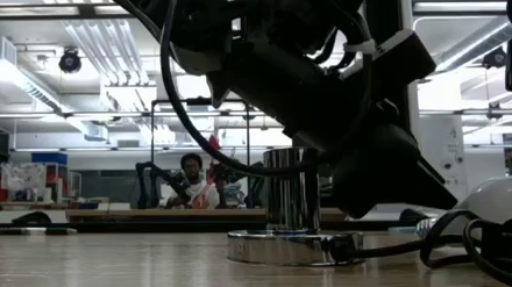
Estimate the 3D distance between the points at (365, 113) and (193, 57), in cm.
14.6
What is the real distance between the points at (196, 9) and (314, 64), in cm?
10.4
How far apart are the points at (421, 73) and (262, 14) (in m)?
0.14
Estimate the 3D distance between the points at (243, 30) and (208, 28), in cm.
6.0
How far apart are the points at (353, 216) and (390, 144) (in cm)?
5.5
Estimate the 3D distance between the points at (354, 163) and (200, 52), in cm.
15.3
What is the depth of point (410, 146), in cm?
23.1
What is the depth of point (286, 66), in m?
0.30
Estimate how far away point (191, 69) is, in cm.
35.3
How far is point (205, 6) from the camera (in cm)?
29.9
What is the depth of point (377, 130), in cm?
25.0
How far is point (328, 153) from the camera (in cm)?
31.3
